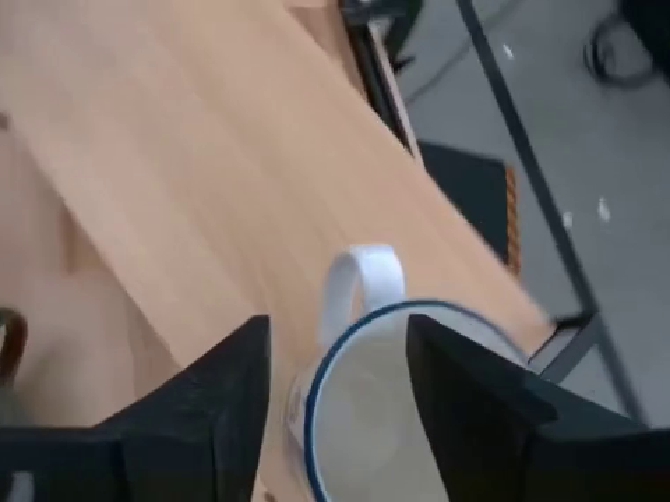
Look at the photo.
Prompt: In the actual world, the spot at (196, 258) is how far from the spot at (251, 455)? Roughly is fine. Write numbers in words.
Response: eighteen centimetres

Prompt: In the actual world, the spot at (155, 392) is how far from the spot at (485, 354)? Roughly is fine. Write numbers in words.
Response: six centimetres

Prompt: In the actual world, the spot at (97, 385) is how far from the spot at (644, 124)? Roughly is fine. Write numbers in words.
Response: two hundred fifteen centimetres

Prompt: Which of these two is further from the camera: the spot at (196, 258), the spot at (251, 455)?
Response: the spot at (196, 258)

Prompt: Work out whether the spot at (155, 392) or the spot at (644, 124) is the more distant one.
Response: the spot at (644, 124)

Prompt: In this picture, how far from the camera is the spot at (97, 385)? Roughly is fine. Write numbers in words.
Response: thirty-four centimetres

Prompt: How far is the spot at (628, 126) from me, looking through this camera? Roughly is fine. Write numbers in words.
Response: one hundred eighty-three centimetres

Prompt: please estimate depth for the spot at (485, 354)
Roughly is fine. Write numbers in words.
Response: eight centimetres

